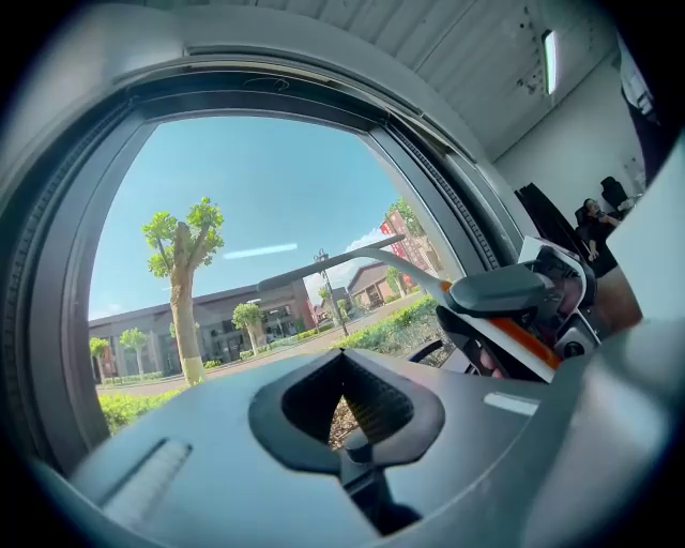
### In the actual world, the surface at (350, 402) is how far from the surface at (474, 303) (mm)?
104 millimeters

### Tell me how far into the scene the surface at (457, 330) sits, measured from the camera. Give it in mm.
98 millimeters

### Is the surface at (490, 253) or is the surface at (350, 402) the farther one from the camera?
The surface at (490, 253)

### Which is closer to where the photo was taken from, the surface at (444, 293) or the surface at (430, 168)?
The surface at (444, 293)

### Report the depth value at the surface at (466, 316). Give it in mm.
89 millimeters

